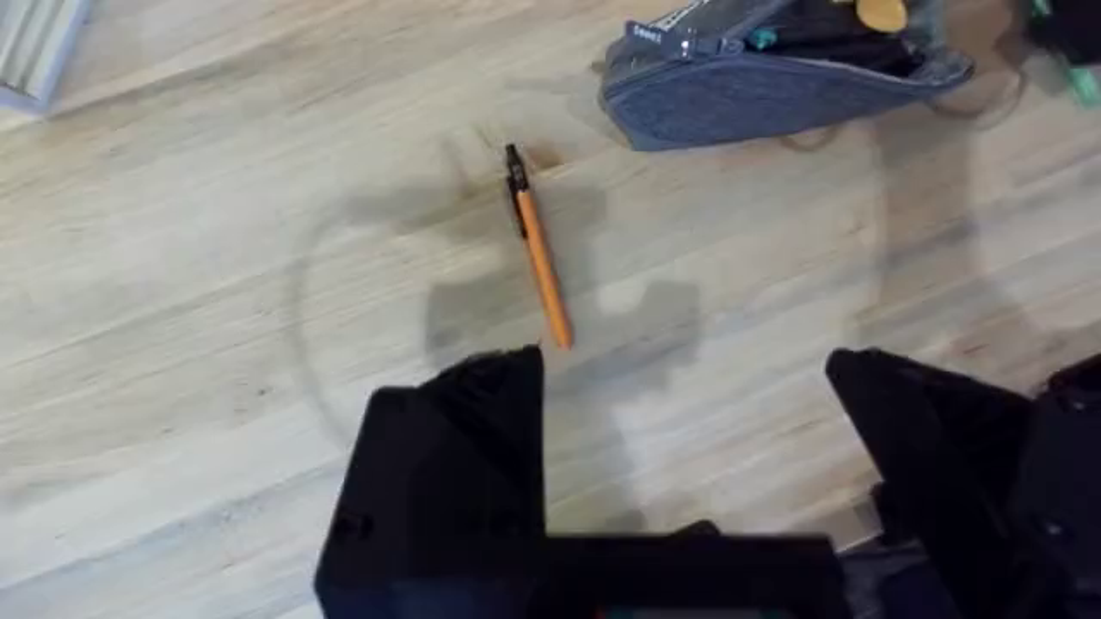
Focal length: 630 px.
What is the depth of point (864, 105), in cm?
38.7
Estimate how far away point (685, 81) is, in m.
0.37
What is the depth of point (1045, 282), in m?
0.50
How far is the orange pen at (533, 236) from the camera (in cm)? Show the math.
Physical size ≈ 14.7 cm
Opposite edges: (507, 145), (565, 348)
Apparent size = √((565 − 507)² + (348 − 145)²) = 211 px
Distance = focal length × physical size ÷ apparent size = 630 × 14.7 ÷ 211 = 43.9 cm
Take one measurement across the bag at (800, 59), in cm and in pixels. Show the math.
Physical size ≈ 24.0 cm
Opposite edges: (601, 86), (944, 41)
Apparent size = √((944 − 601)² + (86 − 41)²) = 346 px
